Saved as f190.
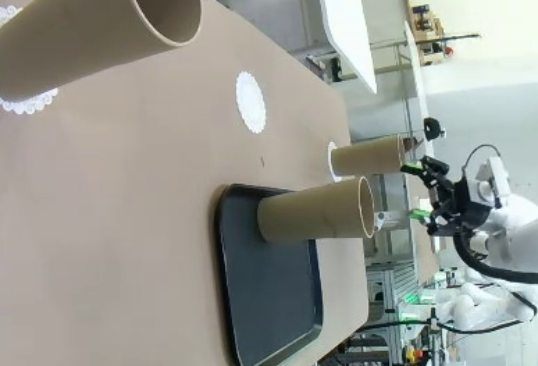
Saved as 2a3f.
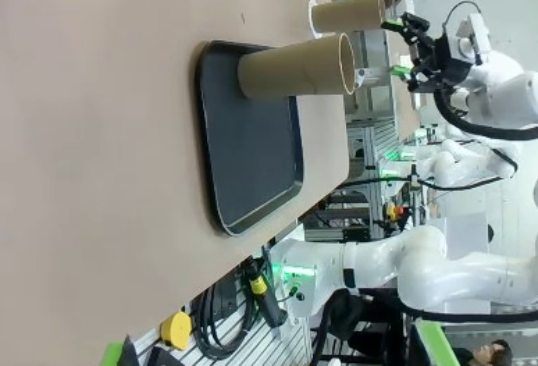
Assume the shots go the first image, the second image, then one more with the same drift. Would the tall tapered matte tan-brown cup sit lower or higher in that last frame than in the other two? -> Higher
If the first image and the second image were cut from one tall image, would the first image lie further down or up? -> Up
